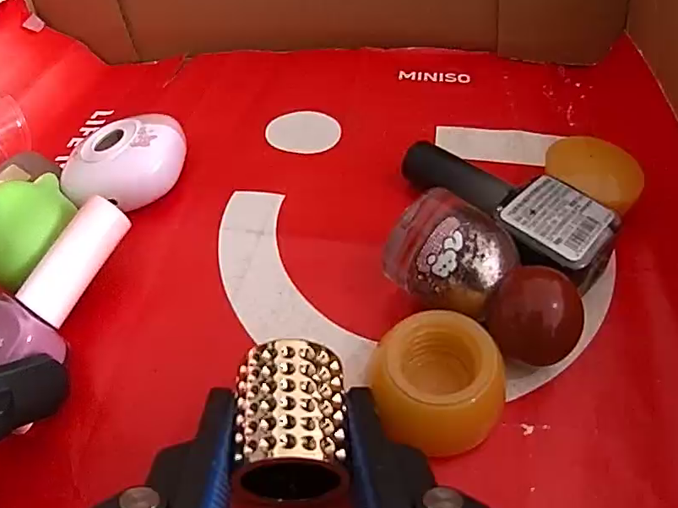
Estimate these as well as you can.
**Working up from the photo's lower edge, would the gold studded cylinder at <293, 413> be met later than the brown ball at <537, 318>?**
No.

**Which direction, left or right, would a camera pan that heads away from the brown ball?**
Left.

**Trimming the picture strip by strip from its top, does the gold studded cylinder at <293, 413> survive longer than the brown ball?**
Yes.

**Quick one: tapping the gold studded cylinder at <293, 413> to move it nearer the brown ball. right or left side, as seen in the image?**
Left.

